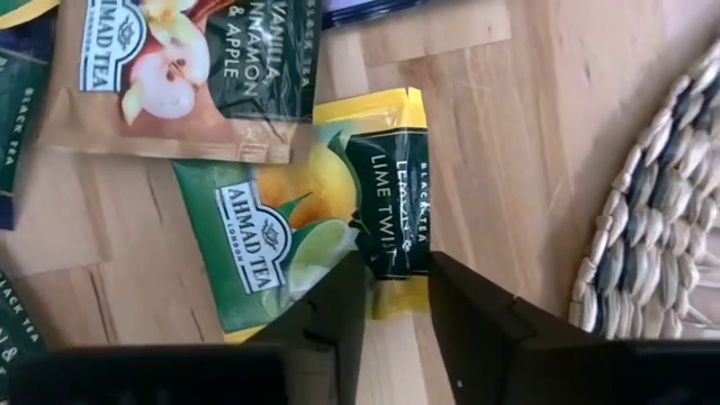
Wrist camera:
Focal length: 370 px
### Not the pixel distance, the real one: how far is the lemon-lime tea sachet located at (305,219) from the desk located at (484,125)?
My estimate is 5 centimetres.

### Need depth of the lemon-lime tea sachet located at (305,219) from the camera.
Looks like 9 centimetres.

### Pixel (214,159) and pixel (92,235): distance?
Around 4 centimetres, point to point.

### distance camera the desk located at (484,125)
Around 8 centimetres.

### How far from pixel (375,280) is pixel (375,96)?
The distance is about 4 centimetres.

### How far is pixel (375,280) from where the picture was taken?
I'd say 9 centimetres.

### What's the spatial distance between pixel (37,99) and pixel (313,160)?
I'd say 7 centimetres.

